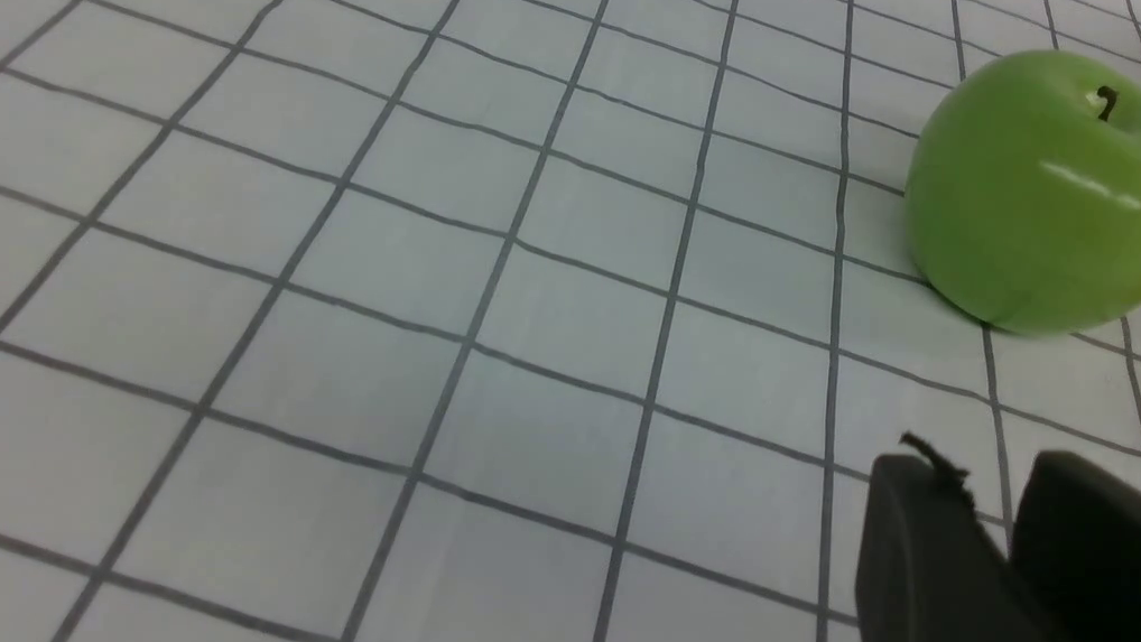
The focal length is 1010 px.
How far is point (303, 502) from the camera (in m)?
0.21
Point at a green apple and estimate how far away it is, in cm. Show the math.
Position in the image: (1058, 177)
Endpoints: (981, 319), (1123, 77)
Size in pixels = √((1123 - 981)² + (319 - 77)²) = 281 px
Actual size ≈ 7.6 cm
Distance = focal length × actual size / size in pixels = 1010 × 7.6 / 281 = 27.3 cm
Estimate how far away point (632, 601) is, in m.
0.21
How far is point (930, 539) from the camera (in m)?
0.10
